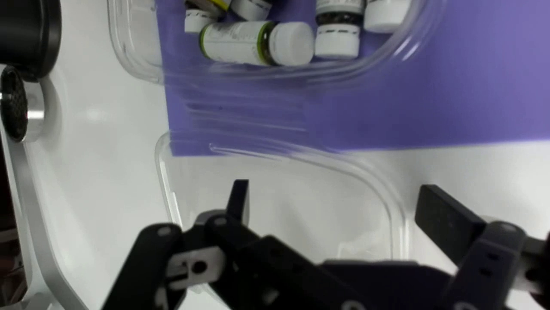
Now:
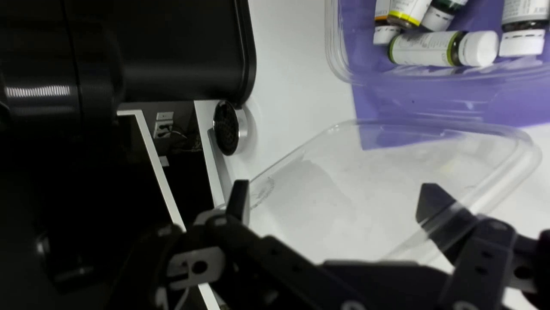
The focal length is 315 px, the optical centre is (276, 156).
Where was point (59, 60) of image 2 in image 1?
out of view
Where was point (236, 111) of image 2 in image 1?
[26, 83]
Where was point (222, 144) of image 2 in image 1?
[11, 126]
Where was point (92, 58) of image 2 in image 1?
out of view
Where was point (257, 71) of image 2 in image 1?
[63, 34]
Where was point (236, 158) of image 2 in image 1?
[38, 146]
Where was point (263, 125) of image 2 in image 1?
[69, 107]
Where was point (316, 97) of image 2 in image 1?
[127, 81]
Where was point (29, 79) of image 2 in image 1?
out of view
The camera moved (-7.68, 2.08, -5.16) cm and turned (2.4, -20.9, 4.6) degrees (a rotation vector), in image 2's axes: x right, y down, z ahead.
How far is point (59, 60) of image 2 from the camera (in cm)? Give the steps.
In image 1: out of view, so can't triangulate
Depth ≈ 36.2 cm
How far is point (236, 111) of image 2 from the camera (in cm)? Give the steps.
In image 1: (26, 83)
Lens distortion: small
With the camera's turn undone = (26, 83) rotated by (-2.4, 20.9, -4.6) degrees = (174, 121)
Disparity in x = 174 − 236 = -62 px
Pixels from centre = 174 − 276 = -102 px
Depth = (focal length × move right − pixels from centre × move ahead) / disparity = (315 × (-7.68) − (-102) × (-5.16)) / (-62) = (-2419.2 − 526.32) / (-62) = -2945.52 / (-62) = 47.5 cm
